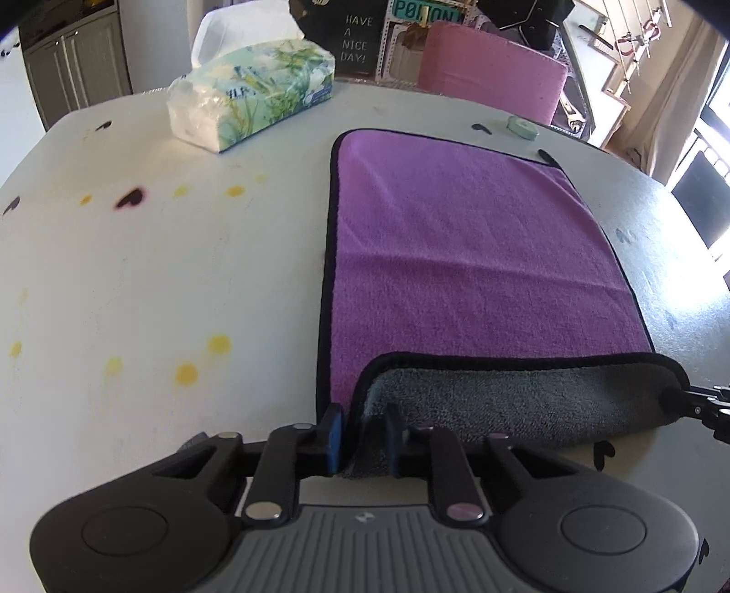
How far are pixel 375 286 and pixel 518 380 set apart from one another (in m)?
0.11

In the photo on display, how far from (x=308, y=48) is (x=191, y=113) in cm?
15.0

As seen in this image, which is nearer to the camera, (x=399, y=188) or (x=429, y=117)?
(x=399, y=188)

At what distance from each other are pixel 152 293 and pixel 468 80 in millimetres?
1697

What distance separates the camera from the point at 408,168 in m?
0.28

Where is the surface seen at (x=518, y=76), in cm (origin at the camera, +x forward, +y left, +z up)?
(119.4, -76.5, 126.3)

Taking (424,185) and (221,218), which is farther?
(424,185)

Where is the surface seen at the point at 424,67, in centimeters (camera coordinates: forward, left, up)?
(124.4, -29.6, 126.7)

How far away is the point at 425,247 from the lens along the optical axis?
23.8cm

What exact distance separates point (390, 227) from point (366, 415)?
0.494 feet

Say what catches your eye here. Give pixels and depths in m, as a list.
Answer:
- tabletop (160, 273): 0.202 m

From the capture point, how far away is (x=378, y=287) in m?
0.21

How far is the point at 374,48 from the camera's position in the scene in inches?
52.67

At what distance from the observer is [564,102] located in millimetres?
1449

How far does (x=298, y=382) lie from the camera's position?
0.18 meters

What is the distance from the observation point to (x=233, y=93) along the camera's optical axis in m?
0.23

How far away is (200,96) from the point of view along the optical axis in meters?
0.22
